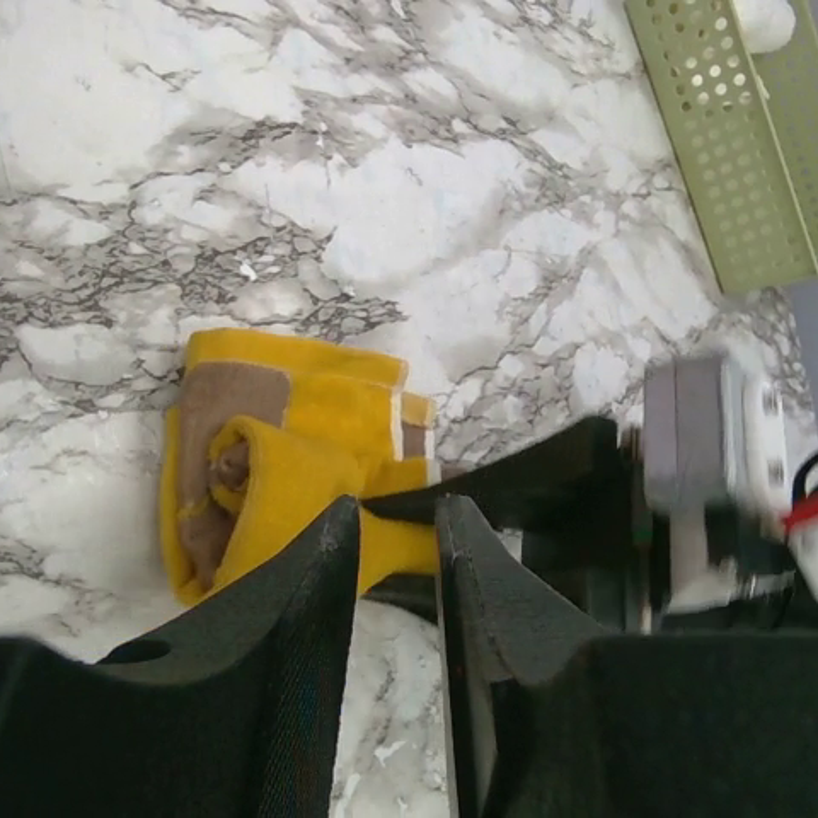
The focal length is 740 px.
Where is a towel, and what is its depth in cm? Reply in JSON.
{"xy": [247, 467], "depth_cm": 26.5}
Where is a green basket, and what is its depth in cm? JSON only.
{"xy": [748, 106], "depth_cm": 57.8}
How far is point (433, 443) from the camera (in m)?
0.358
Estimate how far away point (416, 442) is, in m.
0.342
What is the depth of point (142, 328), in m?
0.286
